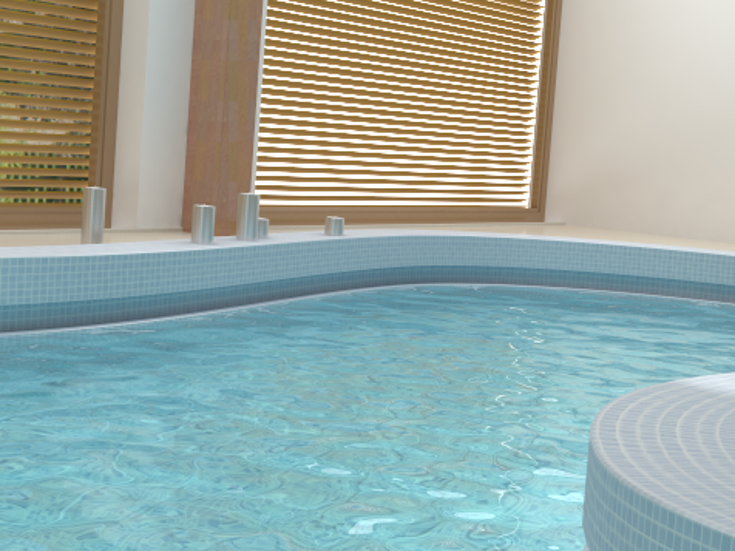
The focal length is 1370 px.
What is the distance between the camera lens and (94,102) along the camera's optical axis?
844 cm

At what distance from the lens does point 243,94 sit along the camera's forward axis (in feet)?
28.3

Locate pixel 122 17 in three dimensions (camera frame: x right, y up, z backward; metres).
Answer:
(-1.49, 1.58, -8.44)

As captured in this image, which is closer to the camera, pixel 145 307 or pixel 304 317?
pixel 145 307

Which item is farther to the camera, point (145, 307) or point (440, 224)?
point (440, 224)

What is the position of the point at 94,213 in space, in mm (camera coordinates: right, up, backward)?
(-1399, 319, -7146)

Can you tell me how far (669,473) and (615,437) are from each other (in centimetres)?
31

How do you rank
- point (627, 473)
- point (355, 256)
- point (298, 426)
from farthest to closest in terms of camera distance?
point (355, 256), point (298, 426), point (627, 473)

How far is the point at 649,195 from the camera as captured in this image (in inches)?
479

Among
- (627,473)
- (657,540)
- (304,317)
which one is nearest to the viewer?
(657,540)

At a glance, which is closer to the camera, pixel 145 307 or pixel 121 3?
pixel 145 307

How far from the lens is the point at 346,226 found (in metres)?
10.1

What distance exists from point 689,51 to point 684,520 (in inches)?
394

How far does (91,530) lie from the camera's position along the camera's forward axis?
3.25 meters

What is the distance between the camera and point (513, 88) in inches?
498

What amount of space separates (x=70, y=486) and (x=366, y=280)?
16.8 ft

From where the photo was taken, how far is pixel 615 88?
12.3 m

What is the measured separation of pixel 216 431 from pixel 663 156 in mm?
8454

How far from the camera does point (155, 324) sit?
648 centimetres

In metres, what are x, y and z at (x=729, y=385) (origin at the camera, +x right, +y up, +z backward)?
(1.03, -0.31, -3.83)

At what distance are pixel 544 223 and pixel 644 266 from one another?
10.1 ft

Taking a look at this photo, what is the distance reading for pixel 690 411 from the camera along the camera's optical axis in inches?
134

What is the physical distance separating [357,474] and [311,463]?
165 millimetres
